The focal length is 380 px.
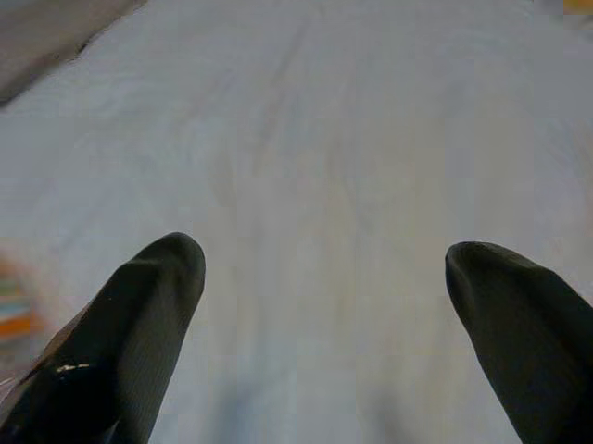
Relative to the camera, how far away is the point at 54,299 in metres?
0.260

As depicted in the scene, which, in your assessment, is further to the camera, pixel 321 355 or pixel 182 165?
pixel 182 165

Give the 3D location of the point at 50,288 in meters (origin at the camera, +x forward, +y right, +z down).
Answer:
(0.265, -0.173, 0.050)

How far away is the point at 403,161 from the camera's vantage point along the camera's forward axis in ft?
1.202

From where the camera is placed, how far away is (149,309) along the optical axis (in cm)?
6.8

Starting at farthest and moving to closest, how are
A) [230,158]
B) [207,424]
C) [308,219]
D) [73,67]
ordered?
1. [73,67]
2. [230,158]
3. [308,219]
4. [207,424]

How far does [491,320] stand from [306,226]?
22.9 cm

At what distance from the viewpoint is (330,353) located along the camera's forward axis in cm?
23.7

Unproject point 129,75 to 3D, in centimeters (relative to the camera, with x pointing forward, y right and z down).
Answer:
(48.2, -21.2, -18.4)

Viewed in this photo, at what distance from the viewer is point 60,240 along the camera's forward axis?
0.294 metres

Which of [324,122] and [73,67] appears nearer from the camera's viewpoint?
[324,122]

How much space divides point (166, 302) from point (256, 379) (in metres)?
0.170

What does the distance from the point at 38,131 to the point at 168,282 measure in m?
0.416

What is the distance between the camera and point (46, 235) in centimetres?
29.8

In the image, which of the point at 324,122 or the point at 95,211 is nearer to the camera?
the point at 95,211

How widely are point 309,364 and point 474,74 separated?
445 mm

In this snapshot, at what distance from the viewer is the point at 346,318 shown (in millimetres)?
253

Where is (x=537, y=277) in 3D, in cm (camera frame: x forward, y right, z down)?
(7.4, 4.9, 1.2)

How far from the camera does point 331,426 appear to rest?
211 millimetres

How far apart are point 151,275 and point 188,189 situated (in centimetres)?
27.3

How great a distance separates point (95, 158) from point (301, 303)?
254 mm

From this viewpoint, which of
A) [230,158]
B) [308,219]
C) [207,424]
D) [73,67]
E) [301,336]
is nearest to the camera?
[207,424]

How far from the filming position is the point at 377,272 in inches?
10.93
